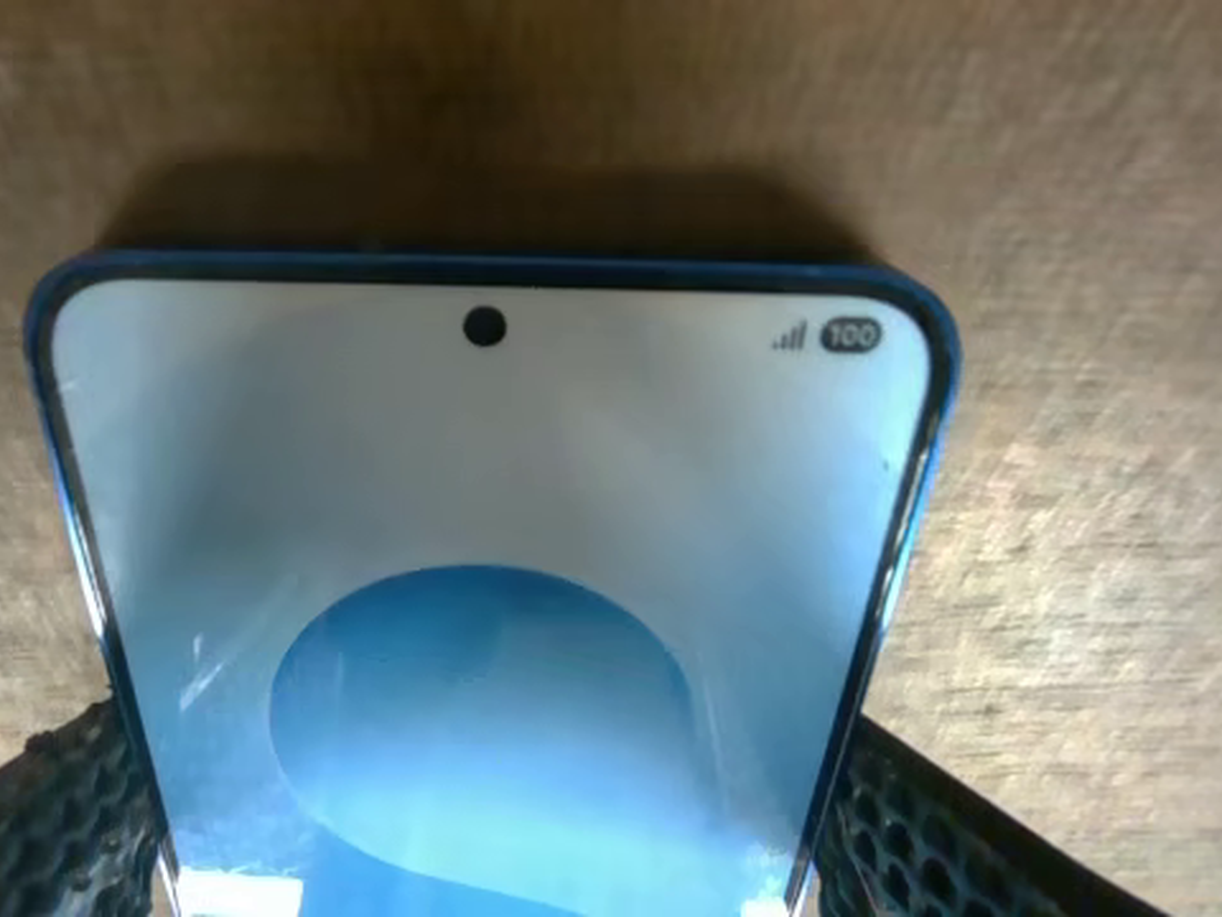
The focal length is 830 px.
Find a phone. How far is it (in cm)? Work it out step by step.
Location: (492, 500)
Edges: (85, 584), (894, 584)
Size in the image = 894 - 85 = 809 px
True size ~ 7.4 cm
Depth = focal length * true size / size in the image = 830 * 7.4 / 809 = 7.6 cm
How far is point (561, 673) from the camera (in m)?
0.079
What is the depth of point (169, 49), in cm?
6.4
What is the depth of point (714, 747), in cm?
8.2
